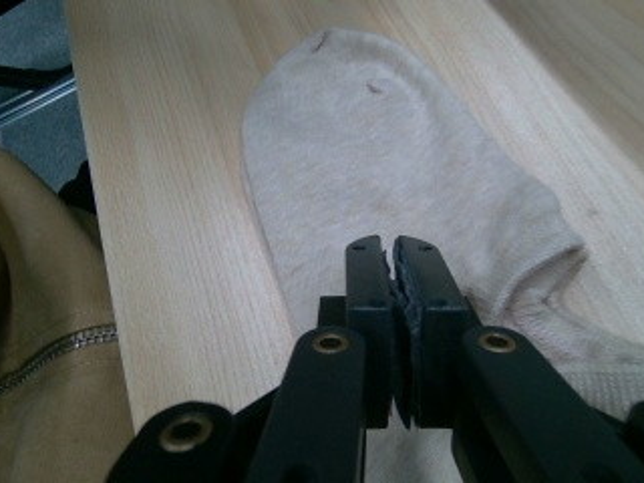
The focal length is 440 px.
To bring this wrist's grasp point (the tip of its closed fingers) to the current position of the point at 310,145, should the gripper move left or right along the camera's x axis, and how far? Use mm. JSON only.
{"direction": "left", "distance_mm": 20}

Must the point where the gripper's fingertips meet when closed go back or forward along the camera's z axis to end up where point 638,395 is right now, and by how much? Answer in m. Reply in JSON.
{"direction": "back", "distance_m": 0.019}

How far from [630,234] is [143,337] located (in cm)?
15.9

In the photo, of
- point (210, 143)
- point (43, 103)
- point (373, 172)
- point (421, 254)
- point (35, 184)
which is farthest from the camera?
point (43, 103)

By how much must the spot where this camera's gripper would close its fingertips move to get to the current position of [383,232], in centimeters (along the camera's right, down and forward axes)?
(0.4, -0.9, 3.2)

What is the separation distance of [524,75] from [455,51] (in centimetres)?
2.7

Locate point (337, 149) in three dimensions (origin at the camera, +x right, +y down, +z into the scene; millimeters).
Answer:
(6, -34, 161)

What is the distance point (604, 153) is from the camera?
0.434 feet

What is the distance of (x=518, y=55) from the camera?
15.4 cm

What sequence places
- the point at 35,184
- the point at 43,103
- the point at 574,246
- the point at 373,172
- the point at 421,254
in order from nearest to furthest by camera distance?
1. the point at 421,254
2. the point at 574,246
3. the point at 373,172
4. the point at 35,184
5. the point at 43,103

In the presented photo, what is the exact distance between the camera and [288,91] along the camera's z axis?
177 mm

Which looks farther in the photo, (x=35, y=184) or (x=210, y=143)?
(x=35, y=184)

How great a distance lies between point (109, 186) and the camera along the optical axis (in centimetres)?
18.5

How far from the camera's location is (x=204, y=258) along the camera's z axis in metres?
0.160

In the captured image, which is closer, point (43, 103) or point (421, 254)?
point (421, 254)

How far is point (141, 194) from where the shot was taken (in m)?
0.178

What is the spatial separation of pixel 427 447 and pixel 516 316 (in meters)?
0.043

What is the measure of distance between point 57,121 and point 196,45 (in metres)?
1.191

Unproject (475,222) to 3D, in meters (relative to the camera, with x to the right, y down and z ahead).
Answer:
(0.048, -0.006, 0.134)

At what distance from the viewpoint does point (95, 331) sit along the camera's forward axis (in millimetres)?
167

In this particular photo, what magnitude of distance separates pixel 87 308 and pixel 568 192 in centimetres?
17.6

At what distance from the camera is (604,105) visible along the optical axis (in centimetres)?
13.8

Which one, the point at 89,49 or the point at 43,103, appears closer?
the point at 89,49

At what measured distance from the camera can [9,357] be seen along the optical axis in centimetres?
17.5

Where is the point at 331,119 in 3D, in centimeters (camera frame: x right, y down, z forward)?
(0.4, -4.6, 16.6)

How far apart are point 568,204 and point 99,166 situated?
181mm

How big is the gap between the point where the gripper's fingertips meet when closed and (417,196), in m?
0.043
